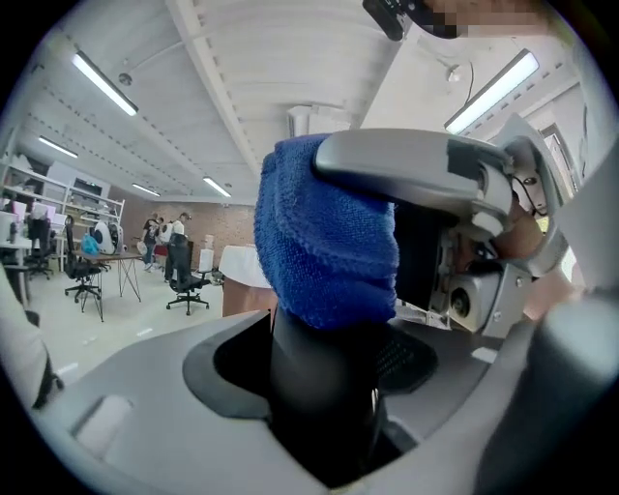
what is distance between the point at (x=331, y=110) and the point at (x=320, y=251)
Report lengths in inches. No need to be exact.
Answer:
Approximately 79in
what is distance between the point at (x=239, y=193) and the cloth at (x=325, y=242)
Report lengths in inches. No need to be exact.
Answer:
Approximately 196in
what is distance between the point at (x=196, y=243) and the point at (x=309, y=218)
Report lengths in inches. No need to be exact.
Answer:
Approximately 210in
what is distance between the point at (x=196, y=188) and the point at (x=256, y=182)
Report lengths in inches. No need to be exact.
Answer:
Approximately 87in
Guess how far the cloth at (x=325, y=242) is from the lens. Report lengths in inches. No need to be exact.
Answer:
Approximately 3in
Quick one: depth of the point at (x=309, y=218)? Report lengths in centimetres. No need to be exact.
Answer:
Approximately 7cm
